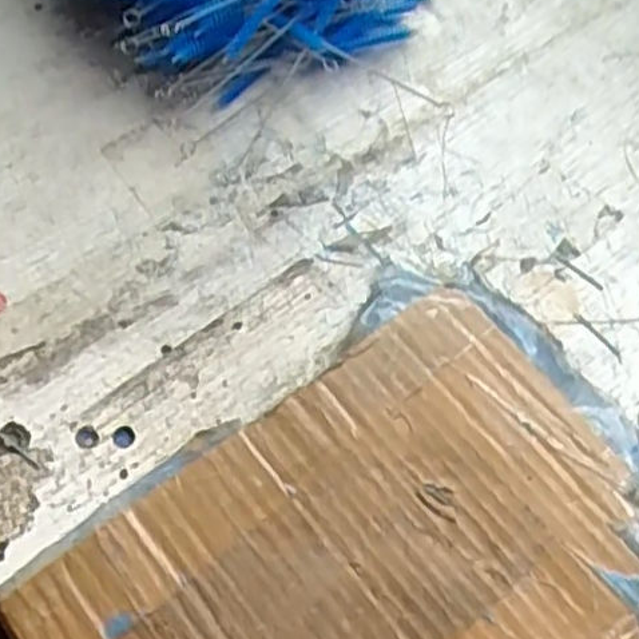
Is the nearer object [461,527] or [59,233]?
[461,527]

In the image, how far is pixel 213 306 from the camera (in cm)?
37.7

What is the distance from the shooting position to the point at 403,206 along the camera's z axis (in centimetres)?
40.6

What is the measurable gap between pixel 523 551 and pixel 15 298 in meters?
0.234

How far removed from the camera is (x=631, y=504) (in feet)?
1.083

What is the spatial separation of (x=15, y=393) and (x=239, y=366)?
9.0 cm

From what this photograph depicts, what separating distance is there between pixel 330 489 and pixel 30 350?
0.138m

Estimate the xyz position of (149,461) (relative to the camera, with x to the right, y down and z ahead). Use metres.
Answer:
(-0.067, 0.056, 0.344)

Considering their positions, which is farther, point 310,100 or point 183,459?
point 310,100

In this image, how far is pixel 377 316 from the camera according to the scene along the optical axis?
14.59 inches

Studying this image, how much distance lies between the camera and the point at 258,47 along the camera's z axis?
0.425 meters

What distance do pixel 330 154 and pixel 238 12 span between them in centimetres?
7.9

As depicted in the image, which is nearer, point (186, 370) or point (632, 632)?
point (632, 632)

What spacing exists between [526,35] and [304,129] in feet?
0.458

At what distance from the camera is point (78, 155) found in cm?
41.1

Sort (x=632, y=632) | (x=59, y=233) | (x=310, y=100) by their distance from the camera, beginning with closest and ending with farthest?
(x=632, y=632)
(x=59, y=233)
(x=310, y=100)

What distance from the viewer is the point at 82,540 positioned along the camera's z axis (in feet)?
1.068

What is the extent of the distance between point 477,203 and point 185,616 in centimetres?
22.5

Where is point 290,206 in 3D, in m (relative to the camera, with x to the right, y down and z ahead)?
(-0.013, -0.052, 0.403)

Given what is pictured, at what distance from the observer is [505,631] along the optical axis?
30.8cm

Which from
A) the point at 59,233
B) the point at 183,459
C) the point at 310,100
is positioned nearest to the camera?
the point at 183,459

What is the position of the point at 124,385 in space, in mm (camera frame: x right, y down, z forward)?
(-80, 27, 360)

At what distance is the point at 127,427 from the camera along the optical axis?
351 mm
